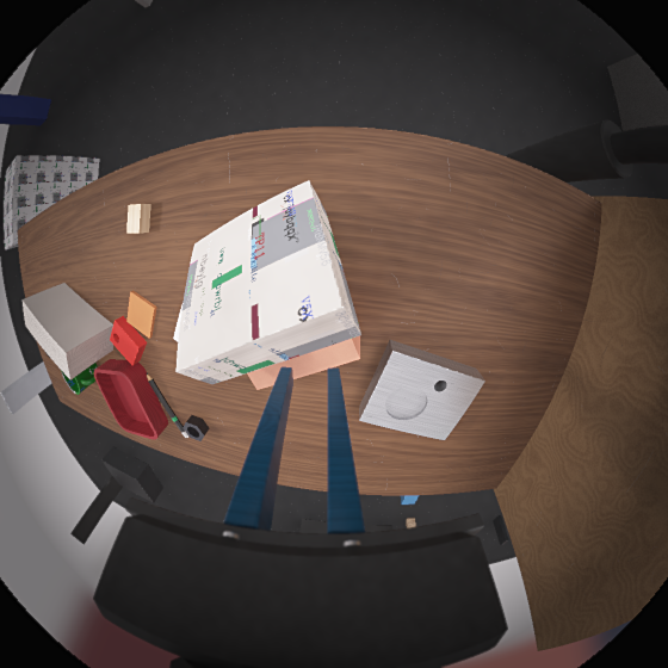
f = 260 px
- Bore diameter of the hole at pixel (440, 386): 1.6 centimeters
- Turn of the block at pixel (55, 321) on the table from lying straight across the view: 28 degrees
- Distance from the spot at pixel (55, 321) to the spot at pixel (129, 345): 15.7 centimeters
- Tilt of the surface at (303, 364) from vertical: 90 degrees
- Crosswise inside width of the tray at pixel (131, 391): 11.5 centimeters
